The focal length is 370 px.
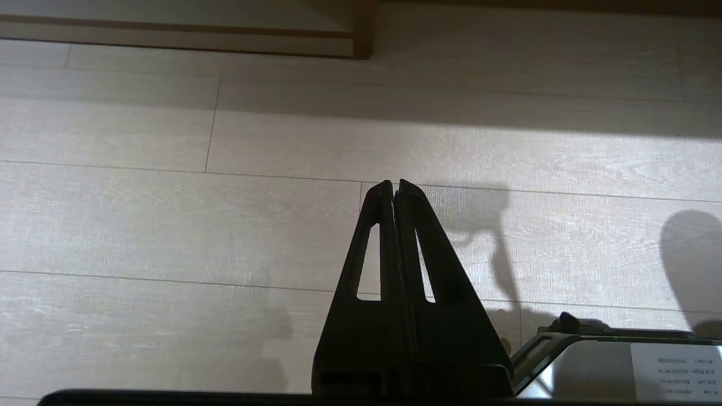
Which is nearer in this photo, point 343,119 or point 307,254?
point 307,254

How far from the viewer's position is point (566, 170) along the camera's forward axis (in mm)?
670

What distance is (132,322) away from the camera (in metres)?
0.614

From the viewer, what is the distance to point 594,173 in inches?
26.32

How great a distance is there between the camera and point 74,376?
23.48 inches

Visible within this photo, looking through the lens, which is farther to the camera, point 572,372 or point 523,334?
point 523,334

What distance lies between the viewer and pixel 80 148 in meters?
0.678

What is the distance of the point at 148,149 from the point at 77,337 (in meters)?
0.342

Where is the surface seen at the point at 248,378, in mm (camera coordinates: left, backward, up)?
(186, -594, -280)

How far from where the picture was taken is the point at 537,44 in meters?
0.723

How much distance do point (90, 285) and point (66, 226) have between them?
0.116 meters

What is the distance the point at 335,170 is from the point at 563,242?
42.2cm

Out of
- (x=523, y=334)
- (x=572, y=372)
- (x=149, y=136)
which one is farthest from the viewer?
(x=149, y=136)

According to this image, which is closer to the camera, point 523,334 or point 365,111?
point 523,334

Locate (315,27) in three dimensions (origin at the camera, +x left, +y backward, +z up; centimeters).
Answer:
(8.3, -64.3, 31.2)

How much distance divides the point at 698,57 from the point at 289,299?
2.964ft

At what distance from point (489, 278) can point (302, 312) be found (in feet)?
1.064

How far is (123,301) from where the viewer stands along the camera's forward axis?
622mm

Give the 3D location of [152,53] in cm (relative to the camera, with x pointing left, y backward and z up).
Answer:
(41.5, -71.8, 29.8)

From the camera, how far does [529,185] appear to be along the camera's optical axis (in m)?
0.664

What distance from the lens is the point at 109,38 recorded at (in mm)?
691

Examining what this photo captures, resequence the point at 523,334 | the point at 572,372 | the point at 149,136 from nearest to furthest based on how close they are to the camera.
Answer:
the point at 572,372 → the point at 523,334 → the point at 149,136

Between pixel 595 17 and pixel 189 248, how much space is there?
2.945ft
